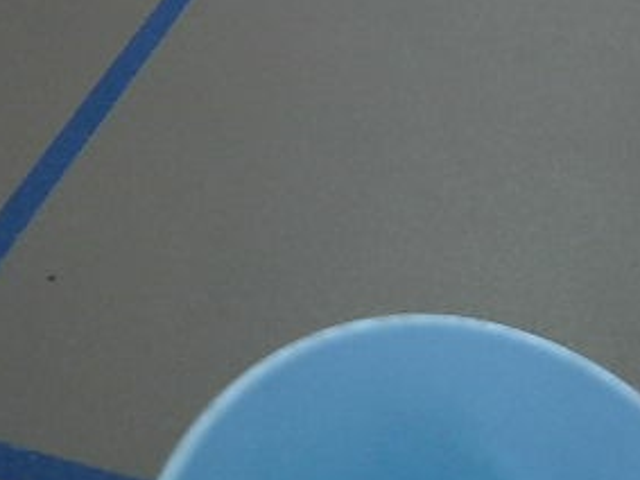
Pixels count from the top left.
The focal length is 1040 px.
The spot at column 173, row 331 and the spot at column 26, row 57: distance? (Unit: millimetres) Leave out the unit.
135
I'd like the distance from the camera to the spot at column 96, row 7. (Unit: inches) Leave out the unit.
15.0
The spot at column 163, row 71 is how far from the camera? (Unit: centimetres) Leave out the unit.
35.6
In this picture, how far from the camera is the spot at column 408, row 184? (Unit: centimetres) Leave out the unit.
32.2
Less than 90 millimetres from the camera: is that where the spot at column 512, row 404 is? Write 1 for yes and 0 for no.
0
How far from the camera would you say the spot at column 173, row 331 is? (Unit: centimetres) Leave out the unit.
27.3
